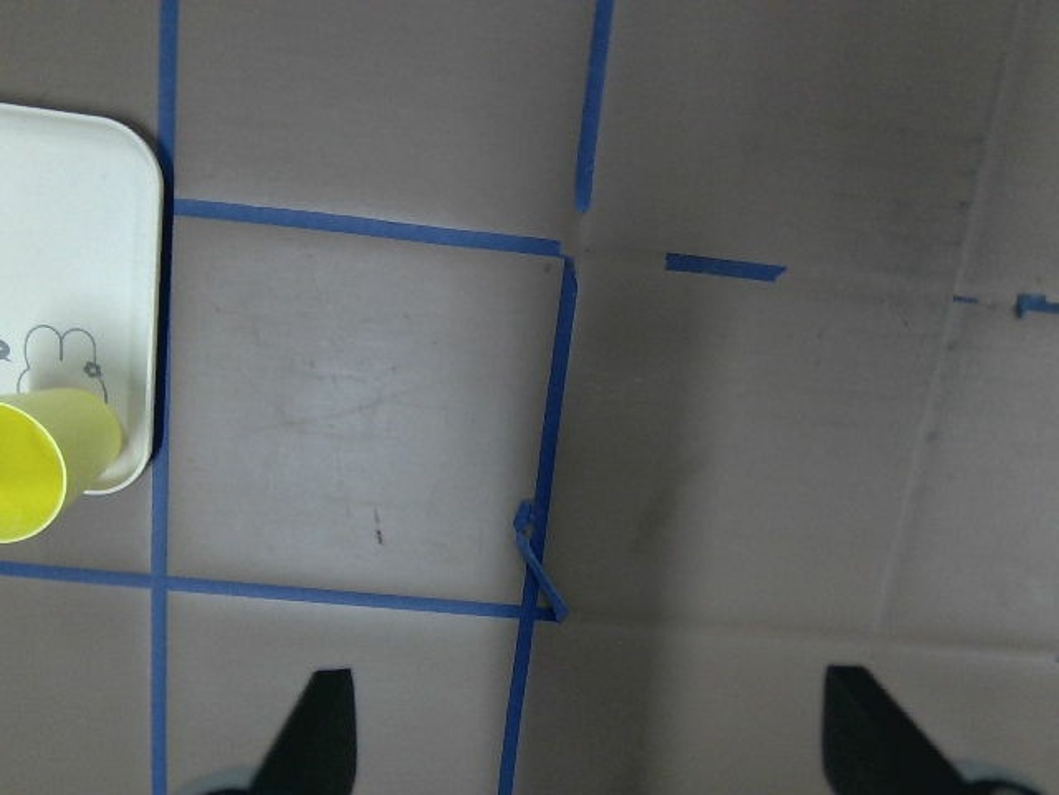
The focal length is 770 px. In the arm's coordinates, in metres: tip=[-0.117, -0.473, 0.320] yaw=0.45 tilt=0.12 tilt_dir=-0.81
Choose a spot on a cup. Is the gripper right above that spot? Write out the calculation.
Cup: pixel (60, 434)
Where the gripper would land: (534, 381)
Error right in the image ≈ -0.250 m
Error up in the image ≈ -0.009 m
Image right, in the arm's axes = (cos(yaw), sin(yaw)) = (cos(0.45), sin(0.45)) = (0.900, 0.435)
Image up, in the arm's axes = (-sin(yaw), cos(yaw)) = (-0.435, 0.900)
Move = error right * image right + error up * image up = -0.250 * (0.900, 0.435) + (-0.009) * (-0.435, 0.900) = (-0.221, -0.117) m
New position = tip + move = (-0.117, -0.473) + (-0.221, -0.117) = (-0.338, -0.590) m
Length of the move = sqrt((-0.221)^2 + (-0.117)^2) = 0.250 m
Lined up (within 0.02 m)? 0.250 >= 0.02, so no
